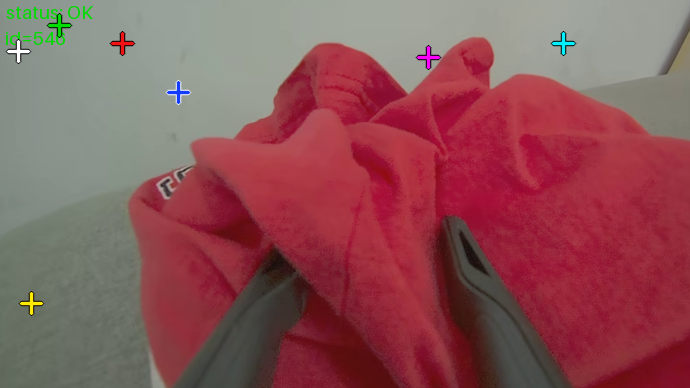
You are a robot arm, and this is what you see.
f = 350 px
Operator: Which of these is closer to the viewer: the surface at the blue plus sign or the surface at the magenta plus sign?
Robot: I'd say the surface at the blue plus sign.
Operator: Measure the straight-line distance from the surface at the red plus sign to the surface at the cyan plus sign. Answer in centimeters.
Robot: roughly 66.3 cm
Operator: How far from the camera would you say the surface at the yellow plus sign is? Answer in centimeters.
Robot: About 12.6 cm from the camera.
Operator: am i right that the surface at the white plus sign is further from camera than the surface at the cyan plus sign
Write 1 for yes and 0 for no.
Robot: 0
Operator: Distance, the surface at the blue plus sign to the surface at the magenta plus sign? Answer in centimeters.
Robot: 32.6 cm
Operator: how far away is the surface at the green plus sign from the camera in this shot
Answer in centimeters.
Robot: Roughly 32.5 cm from the viewpoint.
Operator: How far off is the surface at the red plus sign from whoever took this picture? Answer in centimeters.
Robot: Depth: 35.2 cm.
